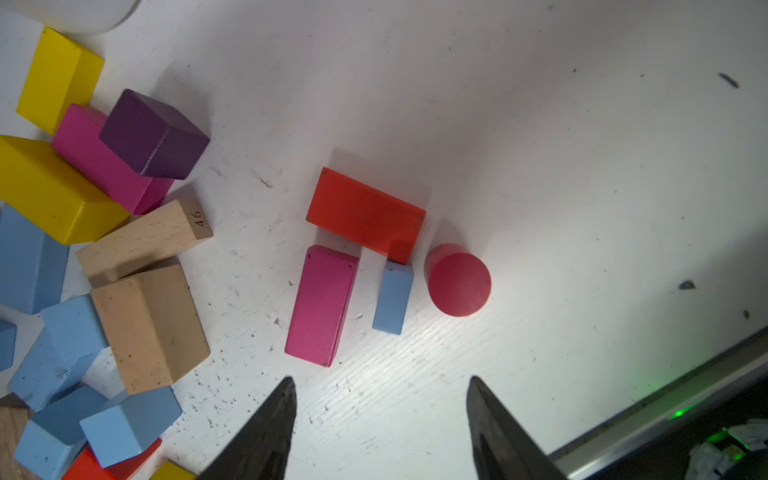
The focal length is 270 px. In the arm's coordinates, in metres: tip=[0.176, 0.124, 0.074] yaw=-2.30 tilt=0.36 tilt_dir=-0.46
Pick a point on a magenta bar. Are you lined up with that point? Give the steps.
Magenta bar: pixel (321, 305)
Spot straight below the gripper: (391, 336)
Offset right in the picture ≈ -0.040 m
Offset up in the picture ≈ 0.009 m
Picture right, in the arm's axes = (cos(yaw), sin(yaw)) = (cos(-2.30), sin(-2.30)) = (-0.666, -0.746)
Picture up, in the arm's axes = (-sin(yaw), cos(yaw)) = (0.746, -0.666)
Move = offset right * picture right + offset up * picture up = -0.040 * (-0.666, -0.746) + 0.009 * (0.746, -0.666) = (0.033, 0.024) m
New position = tip + move = (0.176, 0.124) + (0.033, 0.024) = (0.209, 0.148) m
Distance to move = sqrt(0.033^2 + 0.024^2) = 0.041 m
Lined up (within 0.02 m)? 0.041 >= 0.02, so no
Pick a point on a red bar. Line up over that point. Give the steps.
Red bar: pixel (365, 214)
Spot straight below the gripper: (391, 336)
Offset right in the picture ≈ -0.015 m
Offset up in the picture ≈ 0.056 m
Picture right, in the arm's axes = (cos(yaw), sin(yaw)) = (cos(-2.30), sin(-2.30)) = (-0.666, -0.746)
Picture up, in the arm's axes = (-sin(yaw), cos(yaw)) = (0.746, -0.666)
Move = offset right * picture right + offset up * picture up = -0.015 * (-0.666, -0.746) + 0.056 * (0.746, -0.666) = (0.052, -0.026) m
New position = tip + move = (0.176, 0.124) + (0.052, -0.026) = (0.228, 0.098) m
Distance to move = sqrt(0.052^2 + (-0.026)^2) = 0.058 m
Lined up before moving (within 0.02 m)? 0.058 >= 0.02, so no
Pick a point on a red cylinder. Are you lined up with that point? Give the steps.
Red cylinder: pixel (457, 283)
Spot straight below the gripper: (391, 336)
Offset right in the picture ≈ 0.031 m
Offset up in the picture ≈ 0.027 m
Picture right, in the arm's axes = (cos(yaw), sin(yaw)) = (cos(-2.30), sin(-2.30)) = (-0.666, -0.746)
Picture up, in the arm's axes = (-sin(yaw), cos(yaw)) = (0.746, -0.666)
Move = offset right * picture right + offset up * picture up = 0.031 * (-0.666, -0.746) + 0.027 * (0.746, -0.666) = (-0.001, -0.041) m
New position = tip + move = (0.176, 0.124) + (-0.001, -0.041) = (0.175, 0.083) m
Distance to move = sqrt((-0.001)^2 + (-0.041)^2) = 0.041 m
Lined up (within 0.02 m)? 0.041 >= 0.02, so no
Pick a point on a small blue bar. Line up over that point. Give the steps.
Small blue bar: pixel (393, 297)
Spot straight below the gripper: (391, 336)
Offset right in the picture ≈ 0.001 m
Offset up in the picture ≈ 0.020 m
Picture right, in the arm's axes = (cos(yaw), sin(yaw)) = (cos(-2.30), sin(-2.30)) = (-0.666, -0.746)
Picture up, in the arm's axes = (-sin(yaw), cos(yaw)) = (0.746, -0.666)
Move = offset right * picture right + offset up * picture up = 0.001 * (-0.666, -0.746) + 0.020 * (0.746, -0.666) = (0.014, -0.014) m
New position = tip + move = (0.176, 0.124) + (0.014, -0.014) = (0.190, 0.110) m
Distance to move = sqrt(0.014^2 + (-0.014)^2) = 0.01980 m
Lined up before moving (within 0.02 m)? 0.01980 < 0.02, so yes
